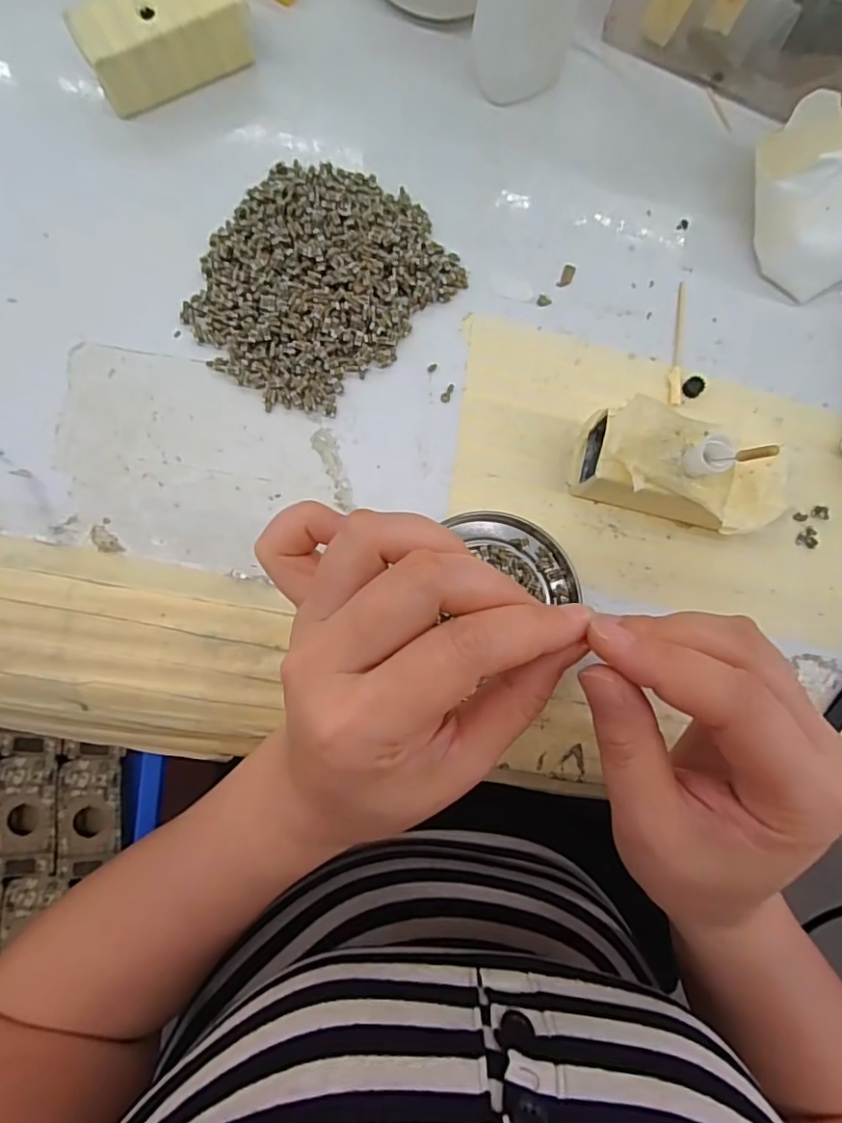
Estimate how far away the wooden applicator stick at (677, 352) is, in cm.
26.4
